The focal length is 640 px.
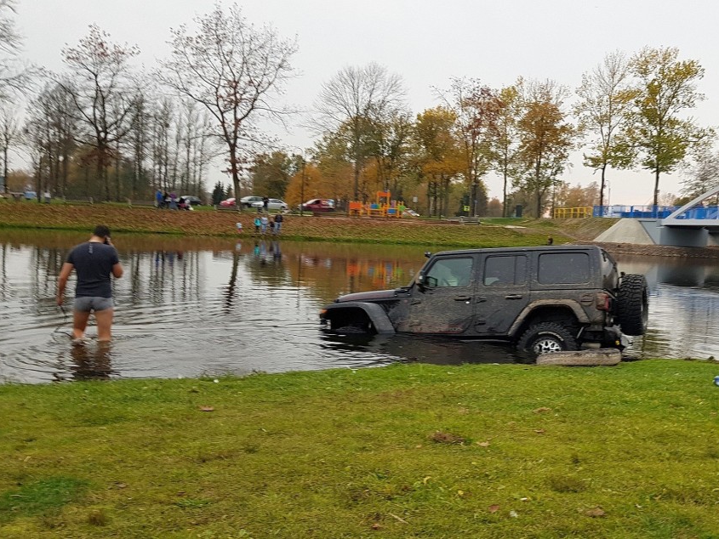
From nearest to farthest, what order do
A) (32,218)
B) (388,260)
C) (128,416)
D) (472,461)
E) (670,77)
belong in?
(472,461) < (128,416) < (388,260) < (32,218) < (670,77)

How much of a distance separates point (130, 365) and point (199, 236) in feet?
129

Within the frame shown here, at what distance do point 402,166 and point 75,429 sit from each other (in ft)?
217

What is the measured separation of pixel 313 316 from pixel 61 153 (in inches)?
2348

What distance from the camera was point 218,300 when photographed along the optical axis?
658 inches

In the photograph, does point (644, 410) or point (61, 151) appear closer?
point (644, 410)

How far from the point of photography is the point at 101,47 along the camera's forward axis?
2207 inches

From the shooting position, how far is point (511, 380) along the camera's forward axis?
24.4 ft

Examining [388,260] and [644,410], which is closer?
[644,410]

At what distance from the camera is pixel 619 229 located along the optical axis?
56.8 metres

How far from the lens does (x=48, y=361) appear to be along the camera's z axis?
937 cm

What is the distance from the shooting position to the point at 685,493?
12.9 feet

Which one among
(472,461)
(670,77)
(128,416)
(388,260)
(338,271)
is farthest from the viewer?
(670,77)

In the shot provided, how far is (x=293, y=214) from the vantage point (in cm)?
5883

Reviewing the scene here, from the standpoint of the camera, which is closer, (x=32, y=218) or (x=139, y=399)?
(x=139, y=399)

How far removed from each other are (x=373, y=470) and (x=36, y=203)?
52.9m

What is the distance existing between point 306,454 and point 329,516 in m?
1.06

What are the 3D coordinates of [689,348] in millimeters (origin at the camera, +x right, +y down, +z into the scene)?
(6179, 1489, 11958)

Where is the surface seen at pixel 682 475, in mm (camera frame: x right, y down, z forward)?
(2137, 1364, 4223)

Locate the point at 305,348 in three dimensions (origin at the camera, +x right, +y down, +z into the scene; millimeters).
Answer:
(-942, 1377, 11045)

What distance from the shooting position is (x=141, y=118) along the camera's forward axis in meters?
60.8

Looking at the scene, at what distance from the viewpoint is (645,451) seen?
15.5 ft

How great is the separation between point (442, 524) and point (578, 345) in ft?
23.2
